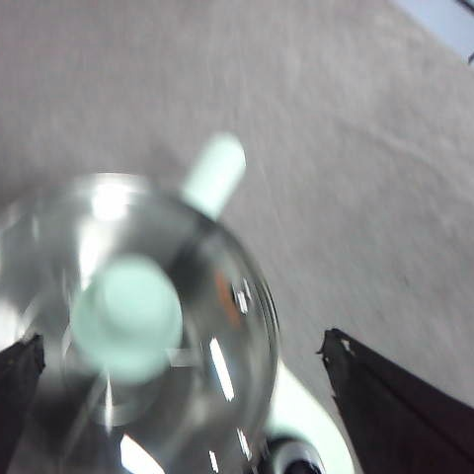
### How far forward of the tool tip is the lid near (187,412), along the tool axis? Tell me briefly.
3.3 inches.

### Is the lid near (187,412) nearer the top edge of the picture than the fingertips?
No.

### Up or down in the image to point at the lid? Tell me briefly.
Down, in its own frame.

